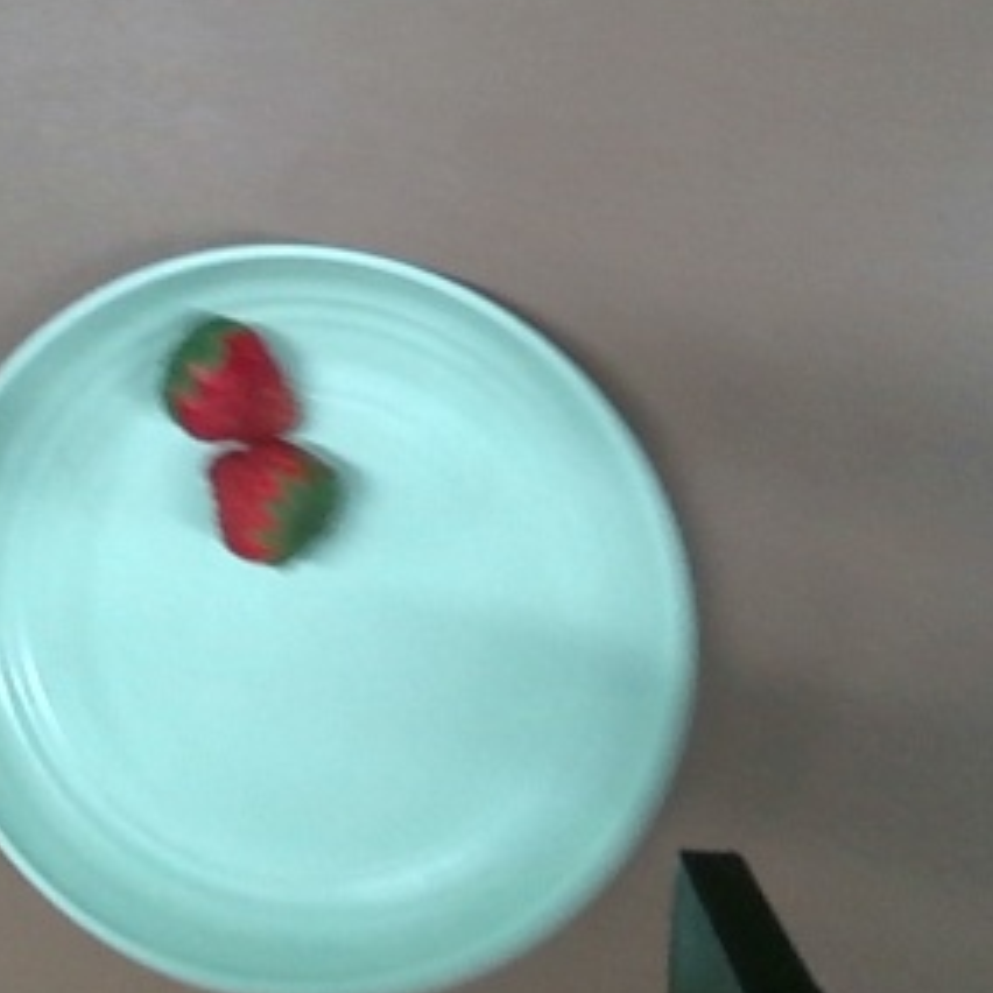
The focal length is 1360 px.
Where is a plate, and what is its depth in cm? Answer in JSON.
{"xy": [337, 774], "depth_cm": 36.5}
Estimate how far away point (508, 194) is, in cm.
34.6
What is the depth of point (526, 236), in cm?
34.7
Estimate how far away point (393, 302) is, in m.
0.337
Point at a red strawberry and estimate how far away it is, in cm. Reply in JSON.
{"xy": [274, 494], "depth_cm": 33.2}
